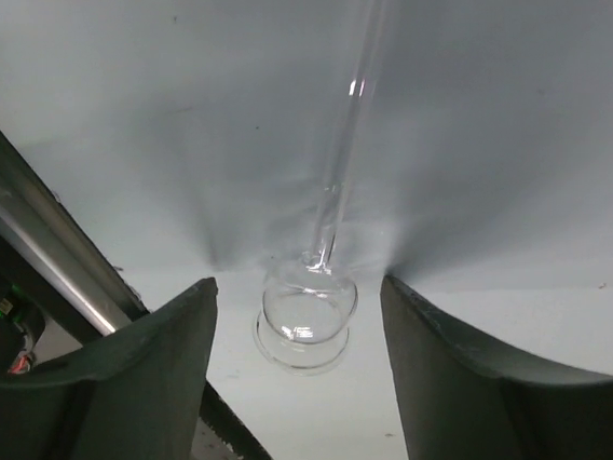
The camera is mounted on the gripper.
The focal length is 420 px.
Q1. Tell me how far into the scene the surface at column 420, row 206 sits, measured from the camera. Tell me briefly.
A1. The surface at column 420, row 206 has a depth from the camera of 4.9 in.

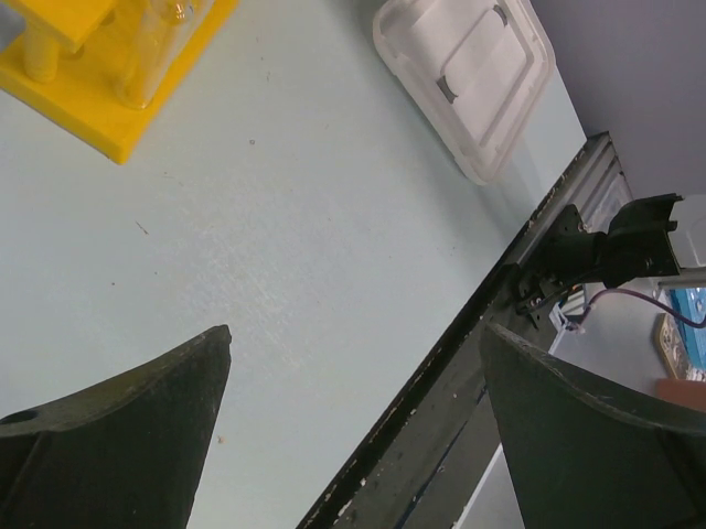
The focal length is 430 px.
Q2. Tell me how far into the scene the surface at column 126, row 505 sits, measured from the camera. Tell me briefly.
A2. The surface at column 126, row 505 has a depth from the camera of 3.2 in.

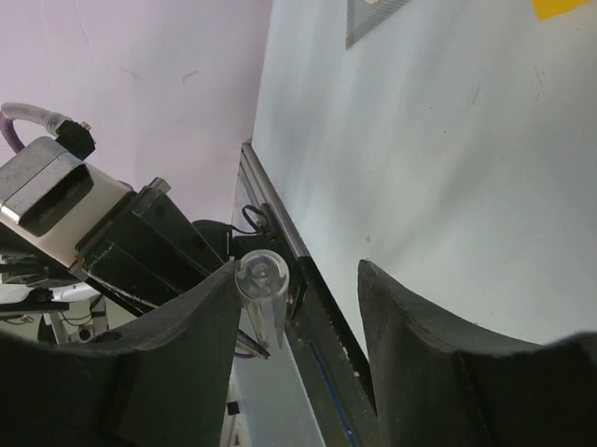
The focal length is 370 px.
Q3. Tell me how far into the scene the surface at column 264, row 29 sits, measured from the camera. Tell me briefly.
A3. The surface at column 264, row 29 has a depth from the camera of 25.5 in.

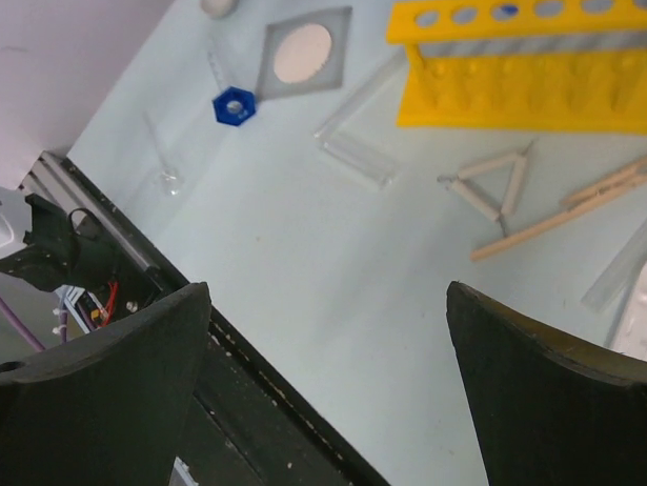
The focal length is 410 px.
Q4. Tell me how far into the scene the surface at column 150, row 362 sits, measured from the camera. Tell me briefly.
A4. The surface at column 150, row 362 has a depth from the camera of 4.0 in.

